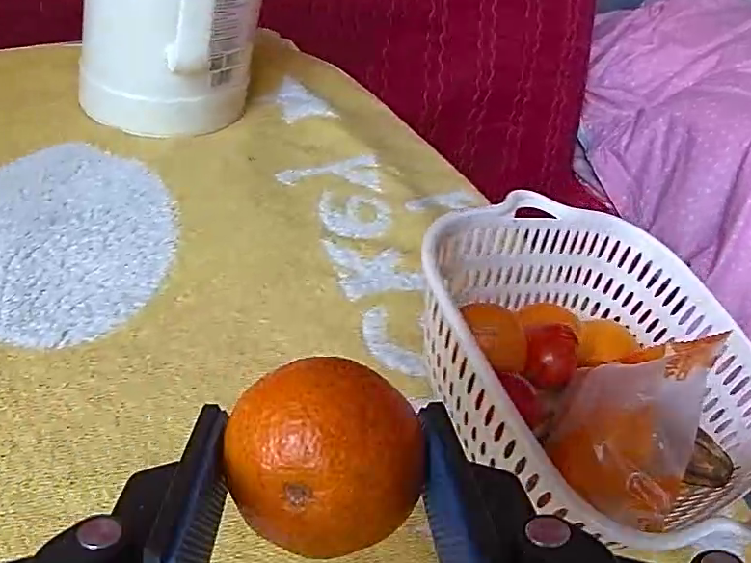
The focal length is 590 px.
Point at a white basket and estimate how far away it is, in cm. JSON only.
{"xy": [594, 264], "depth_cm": 29.5}
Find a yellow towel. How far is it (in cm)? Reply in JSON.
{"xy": [26, 247], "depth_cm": 27.2}
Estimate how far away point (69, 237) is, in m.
0.284
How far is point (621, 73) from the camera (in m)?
1.176
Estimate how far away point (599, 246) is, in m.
0.290
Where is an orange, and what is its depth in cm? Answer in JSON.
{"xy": [320, 447], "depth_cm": 9.7}
